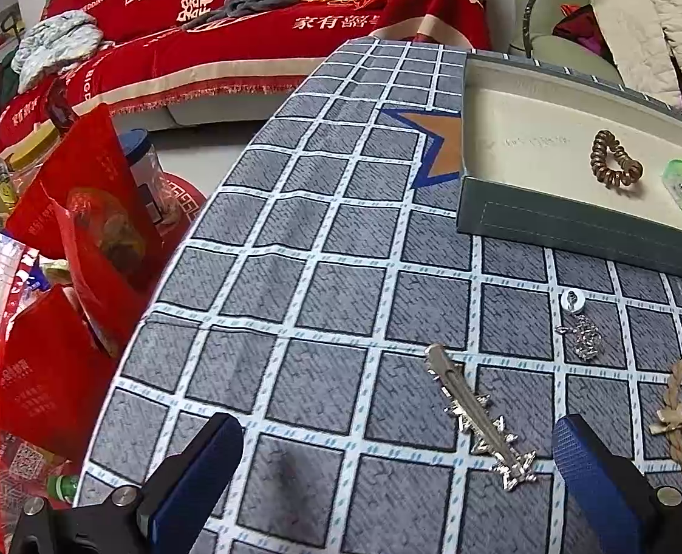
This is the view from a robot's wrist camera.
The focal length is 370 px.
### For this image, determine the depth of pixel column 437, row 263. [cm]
~17.3 cm.

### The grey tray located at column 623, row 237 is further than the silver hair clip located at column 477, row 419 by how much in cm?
~2.7 cm.

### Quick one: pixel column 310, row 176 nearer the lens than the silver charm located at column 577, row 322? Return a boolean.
False

